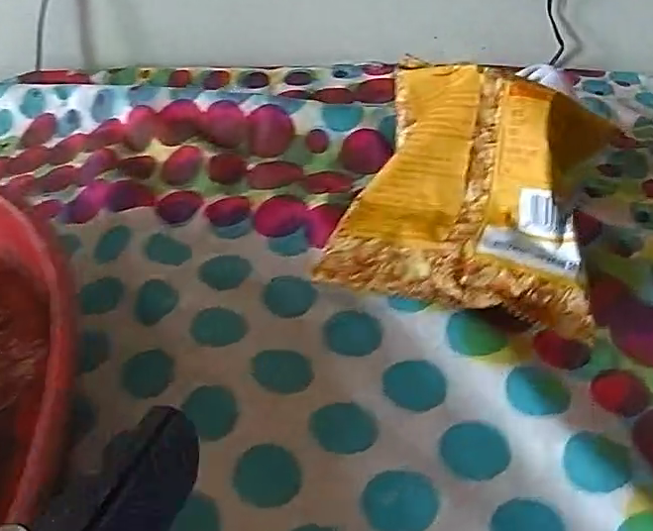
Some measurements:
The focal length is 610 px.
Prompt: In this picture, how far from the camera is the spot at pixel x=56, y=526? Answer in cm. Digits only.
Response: 7.8

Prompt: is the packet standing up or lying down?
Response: It's lying down on the cloth.

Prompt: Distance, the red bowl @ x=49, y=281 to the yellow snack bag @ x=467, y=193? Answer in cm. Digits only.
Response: 17.7

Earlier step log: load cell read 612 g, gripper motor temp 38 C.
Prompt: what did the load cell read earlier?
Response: 612 g

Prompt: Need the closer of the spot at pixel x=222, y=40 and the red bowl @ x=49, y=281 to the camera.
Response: red bowl @ x=49, y=281

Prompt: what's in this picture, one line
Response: A yellow-orange packet on a polka-dot cloth, with part of a red container and a dark gripper tip at the left.

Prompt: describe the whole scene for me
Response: A yellow-orange packet with a barcode label lies on a cloth covered in teal and reddish-pink dots. Part of a red container shows at the left edge, with a dark gripper part in the lower left. Behind the cloth is a pale wall with cables running down it.

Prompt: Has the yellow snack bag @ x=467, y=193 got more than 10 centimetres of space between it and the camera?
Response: yes

